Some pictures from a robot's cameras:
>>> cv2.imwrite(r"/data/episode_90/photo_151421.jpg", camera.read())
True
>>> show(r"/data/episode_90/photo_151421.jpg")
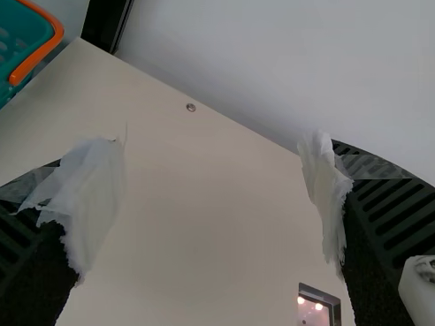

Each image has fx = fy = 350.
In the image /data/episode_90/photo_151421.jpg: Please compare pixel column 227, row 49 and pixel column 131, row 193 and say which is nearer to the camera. pixel column 131, row 193
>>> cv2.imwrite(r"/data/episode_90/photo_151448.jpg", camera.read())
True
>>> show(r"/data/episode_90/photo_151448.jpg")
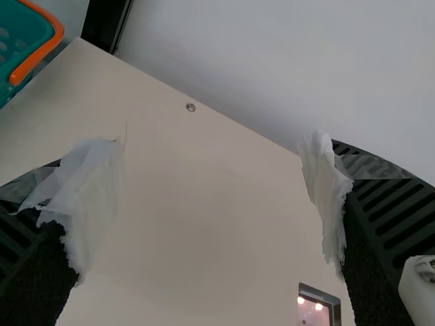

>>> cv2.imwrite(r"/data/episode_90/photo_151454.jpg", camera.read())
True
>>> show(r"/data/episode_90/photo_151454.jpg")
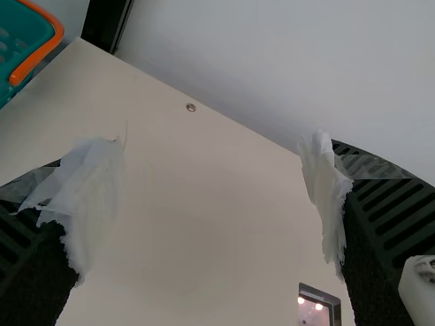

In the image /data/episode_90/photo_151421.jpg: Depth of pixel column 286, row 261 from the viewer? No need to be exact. ~42 cm
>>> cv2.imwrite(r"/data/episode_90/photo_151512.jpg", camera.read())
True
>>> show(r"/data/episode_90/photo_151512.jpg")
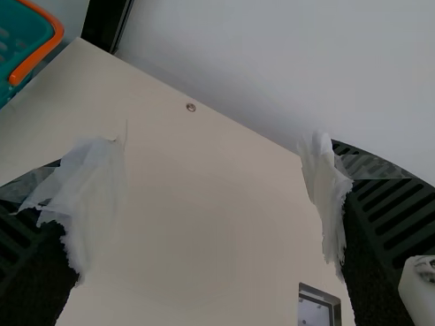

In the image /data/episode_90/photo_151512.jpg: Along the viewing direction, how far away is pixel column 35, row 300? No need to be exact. ~8 cm
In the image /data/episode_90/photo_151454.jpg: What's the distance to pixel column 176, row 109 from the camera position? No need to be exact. ~47 cm
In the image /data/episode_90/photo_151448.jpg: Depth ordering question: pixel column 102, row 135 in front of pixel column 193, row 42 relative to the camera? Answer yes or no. yes
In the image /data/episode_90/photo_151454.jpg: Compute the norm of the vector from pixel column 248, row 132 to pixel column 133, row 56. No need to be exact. ~21 cm
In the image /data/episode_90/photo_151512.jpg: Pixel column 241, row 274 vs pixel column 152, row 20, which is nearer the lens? pixel column 241, row 274
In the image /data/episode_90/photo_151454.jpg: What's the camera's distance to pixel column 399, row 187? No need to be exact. ~9 cm
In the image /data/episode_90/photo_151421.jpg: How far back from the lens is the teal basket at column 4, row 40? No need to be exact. ~41 cm
